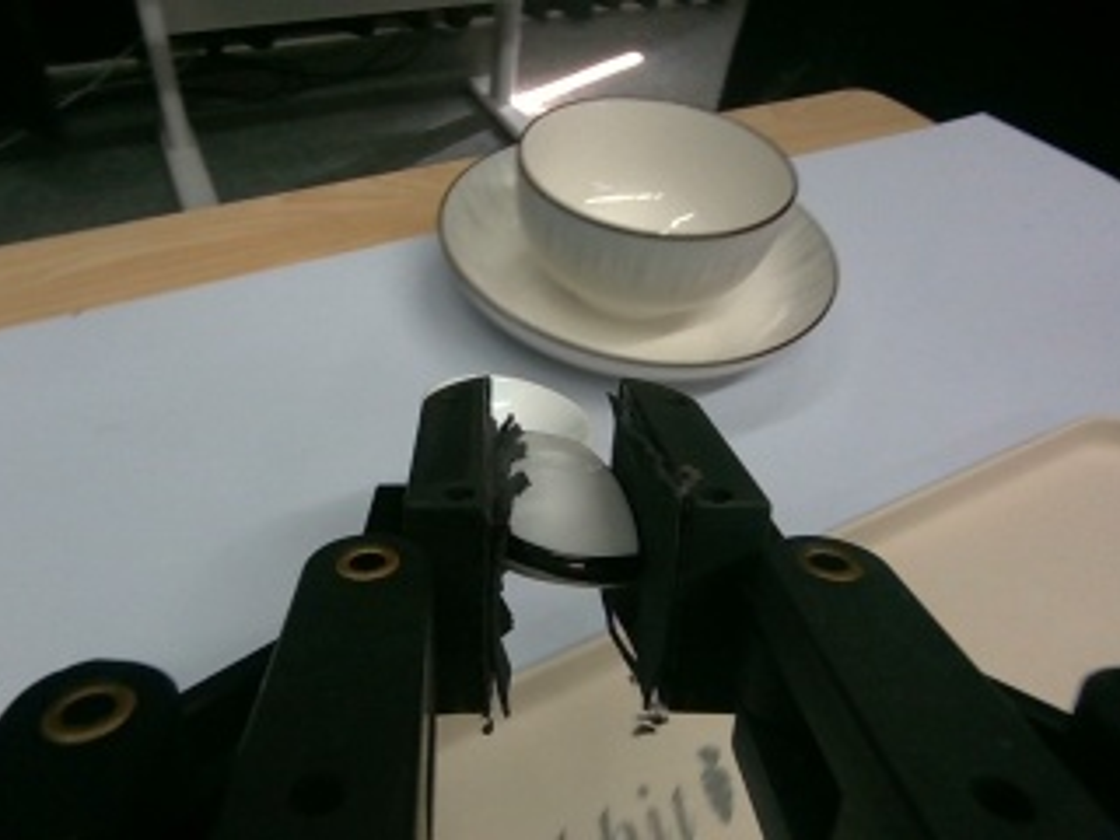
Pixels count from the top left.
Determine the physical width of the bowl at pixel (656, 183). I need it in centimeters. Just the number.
10.9

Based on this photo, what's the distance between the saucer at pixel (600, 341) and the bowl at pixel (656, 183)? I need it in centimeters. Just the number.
9.4

